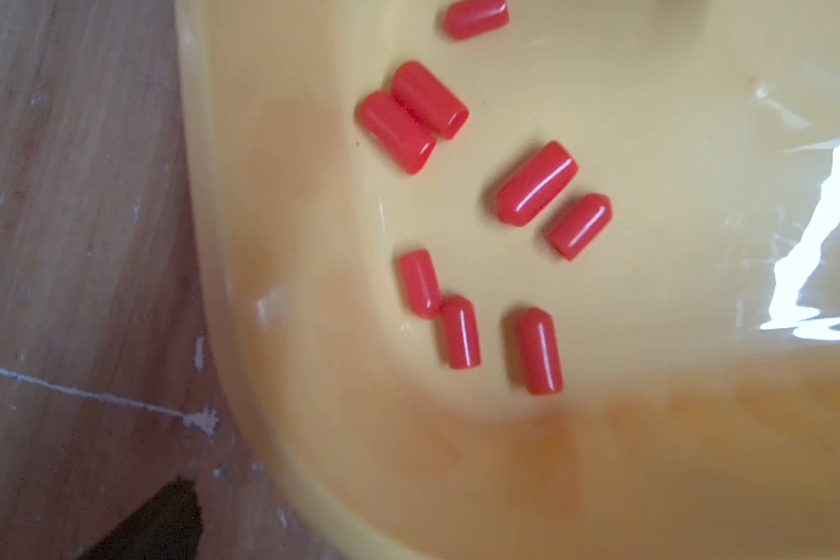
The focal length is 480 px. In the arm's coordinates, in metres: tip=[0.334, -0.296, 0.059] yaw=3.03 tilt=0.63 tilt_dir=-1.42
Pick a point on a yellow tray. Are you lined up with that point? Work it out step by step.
Yellow tray: at (812, 77)
Going straight down, the gripper lands at: (452, 445)
Offset right in the image ~ 0.099 m
Offset up in the image ~ 0.094 m
Image right, in the arm's axes = (cos(yaw), sin(yaw)) = (cos(3.03), sin(3.03)) = (-0.994, 0.111)
Image up, in the arm's axes = (-sin(yaw), cos(yaw)) = (-0.111, -0.994)
Move = offset right * image right + offset up * image up = 0.099 * (-0.994, 0.111) + 0.094 * (-0.111, -0.994) = (-0.109, -0.082) m
New position = tip + move = (0.334, -0.296) + (-0.109, -0.082) = (0.225, -0.378) m
Distance to move = sqrt((-0.109)**2 + (-0.082)**2) = 0.136 m
Lined up (within 0.02 m)? 0.136 >= 0.02, so no
